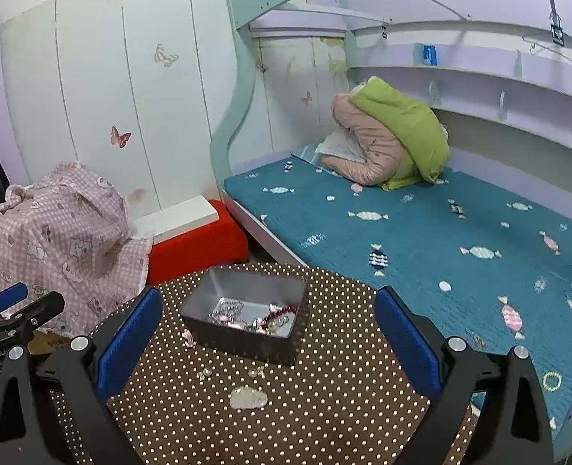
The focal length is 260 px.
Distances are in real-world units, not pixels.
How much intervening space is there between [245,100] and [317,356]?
149.0 centimetres

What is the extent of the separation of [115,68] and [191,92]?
18.37 inches

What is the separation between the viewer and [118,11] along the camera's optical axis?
0.804 m

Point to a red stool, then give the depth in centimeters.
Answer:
(200,245), 130.8 centimeters

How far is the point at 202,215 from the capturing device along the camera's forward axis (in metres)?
1.312

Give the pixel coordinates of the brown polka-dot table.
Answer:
(310, 441)

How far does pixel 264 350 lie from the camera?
28.7cm

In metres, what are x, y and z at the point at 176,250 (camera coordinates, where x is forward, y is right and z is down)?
(1.245, -0.548, 0.097)

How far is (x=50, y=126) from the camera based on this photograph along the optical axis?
0.890 metres

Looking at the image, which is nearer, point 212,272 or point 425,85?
point 212,272

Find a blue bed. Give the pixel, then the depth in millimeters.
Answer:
(438, 245), 856 millimeters

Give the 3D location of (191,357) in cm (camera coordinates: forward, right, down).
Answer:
(31.3, -12.4, 17.2)

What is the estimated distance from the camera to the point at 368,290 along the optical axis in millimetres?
387

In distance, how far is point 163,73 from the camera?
112.5 cm

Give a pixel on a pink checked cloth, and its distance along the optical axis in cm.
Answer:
[54,236], 61.5 cm

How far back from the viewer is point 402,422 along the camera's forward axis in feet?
0.686

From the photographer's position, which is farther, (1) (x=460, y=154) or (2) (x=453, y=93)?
(1) (x=460, y=154)

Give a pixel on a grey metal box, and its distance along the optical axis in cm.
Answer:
[244, 342], 28.7 cm

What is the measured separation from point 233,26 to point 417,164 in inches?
49.96

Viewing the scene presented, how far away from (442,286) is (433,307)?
0.311 feet

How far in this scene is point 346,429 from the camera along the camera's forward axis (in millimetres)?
217

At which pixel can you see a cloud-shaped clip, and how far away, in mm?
(246, 399), 255 mm
